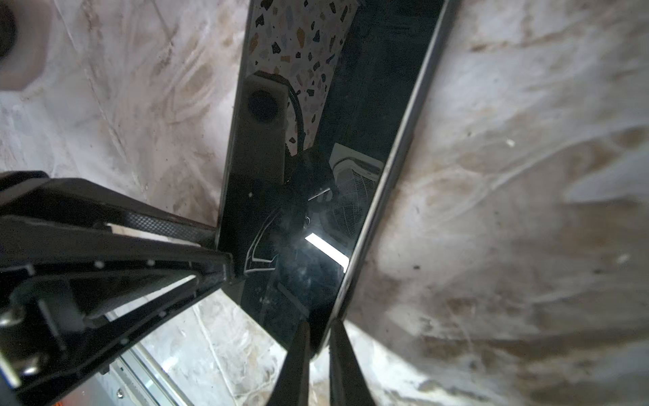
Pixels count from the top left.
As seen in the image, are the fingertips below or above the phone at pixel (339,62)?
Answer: below
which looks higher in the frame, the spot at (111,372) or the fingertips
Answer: the fingertips
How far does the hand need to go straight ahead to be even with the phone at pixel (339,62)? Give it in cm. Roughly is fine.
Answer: 3cm
